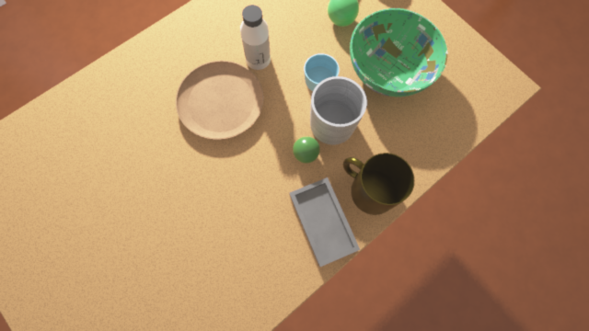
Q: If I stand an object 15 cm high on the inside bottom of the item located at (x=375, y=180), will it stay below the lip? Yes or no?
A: No.
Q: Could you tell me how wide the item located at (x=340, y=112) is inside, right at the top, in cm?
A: 7 cm.
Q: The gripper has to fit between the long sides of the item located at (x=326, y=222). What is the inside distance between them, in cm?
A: 5 cm.
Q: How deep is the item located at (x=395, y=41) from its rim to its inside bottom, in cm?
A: 6 cm.
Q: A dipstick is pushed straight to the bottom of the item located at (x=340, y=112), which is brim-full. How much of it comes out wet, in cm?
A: 8 cm.
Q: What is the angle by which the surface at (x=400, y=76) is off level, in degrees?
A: 0 degrees.
